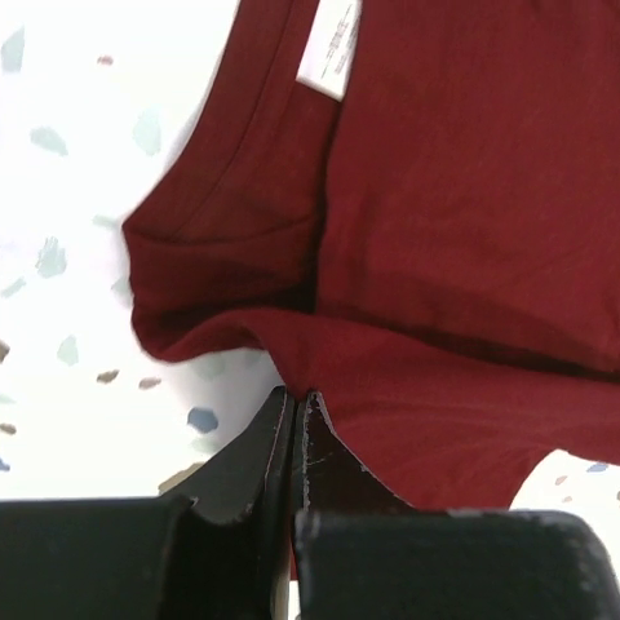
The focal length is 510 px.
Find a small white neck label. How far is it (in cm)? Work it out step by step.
Location: (332, 41)
Edges: (308, 40), (353, 51)
Apparent size = √((353 − 308)² + (51 − 40)²) = 46 px
Real size ≈ 1.6 cm
Distance from the camera = focal length × real size ÷ apparent size = 510 × 1.6 ÷ 46 = 17.7 cm
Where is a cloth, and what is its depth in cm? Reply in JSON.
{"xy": [475, 248], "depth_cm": 22.6}
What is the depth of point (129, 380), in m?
0.207
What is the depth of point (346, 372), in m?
0.204
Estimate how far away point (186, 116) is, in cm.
17.0
